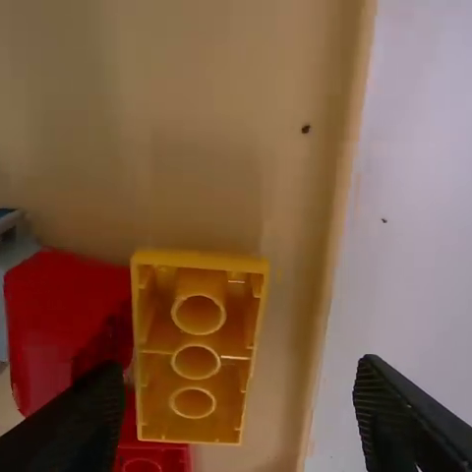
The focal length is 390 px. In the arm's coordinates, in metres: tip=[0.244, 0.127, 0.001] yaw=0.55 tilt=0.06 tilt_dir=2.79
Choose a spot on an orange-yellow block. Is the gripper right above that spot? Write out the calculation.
Orange-yellow block: at (196, 360)
Where the gripper would land: (241, 356)
Offset right in the image ~ -0.013 m
Offset up in the image ~ -0.004 m
Image right, in the arm's axes = (cos(yaw), sin(yaw)) = (cos(0.55), sin(0.55)) = (0.853, 0.523)
Image up, in the arm's axes = (-sin(yaw), cos(yaw)) = (-0.523, 0.853)
Move = offset right * image right + offset up * image up = -0.013 * (0.853, 0.523) + (-0.004) * (-0.523, 0.853) = (-0.009, -0.010) m
New position = tip + move = (0.244, 0.127) + (-0.009, -0.010) = (0.235, 0.117) m
Distance to move = sqrt((-0.009)**2 + (-0.010)**2) = 0.013 m
Lined up (within 0.02 m)? 0.013 < 0.02, so yes
